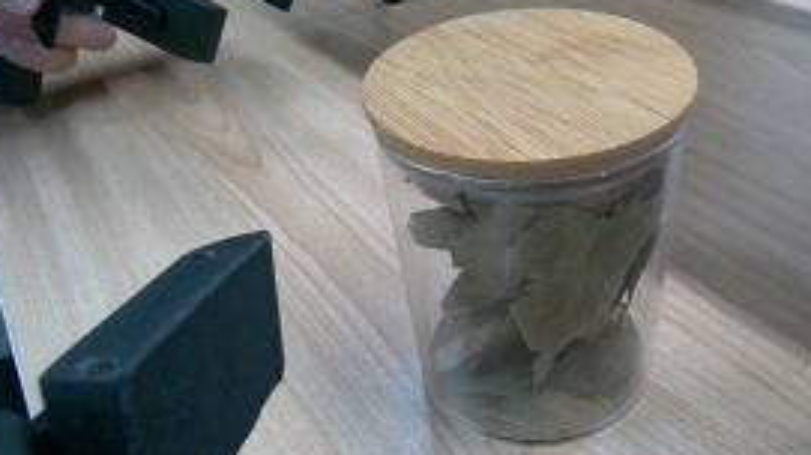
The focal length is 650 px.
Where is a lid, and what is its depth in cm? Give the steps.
Position in the image: (534, 94)
Edge pixels: (363, 94), (692, 94)
Size in the image = 692 - 363 = 329 px
True size ≈ 6.4 cm
Depth = focal length × true size / size in the image = 650 × 6.4 / 329 = 12.6 cm
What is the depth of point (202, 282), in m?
0.078
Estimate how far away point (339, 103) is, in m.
0.311
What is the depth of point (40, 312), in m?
0.211
